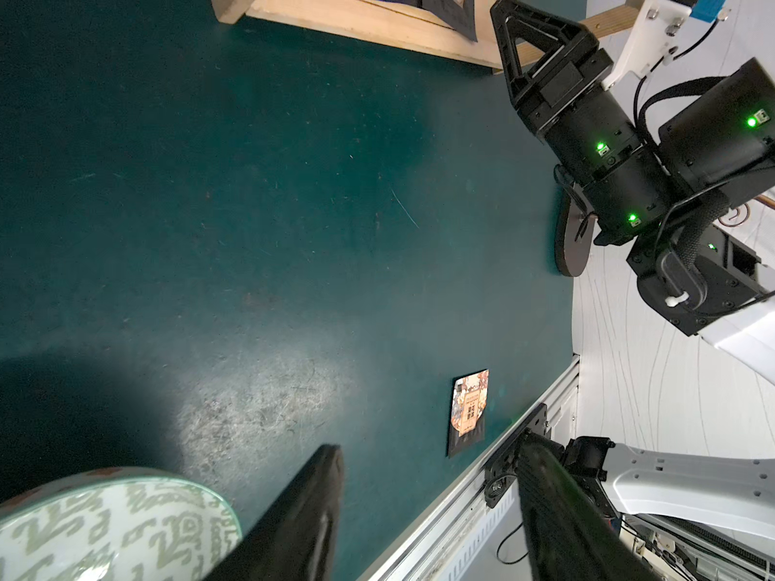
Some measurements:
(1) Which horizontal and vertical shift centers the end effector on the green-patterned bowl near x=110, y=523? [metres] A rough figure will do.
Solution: left: 0.15m, down: 0.08m
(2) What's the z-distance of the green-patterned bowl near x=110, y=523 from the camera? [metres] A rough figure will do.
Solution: 0.16m
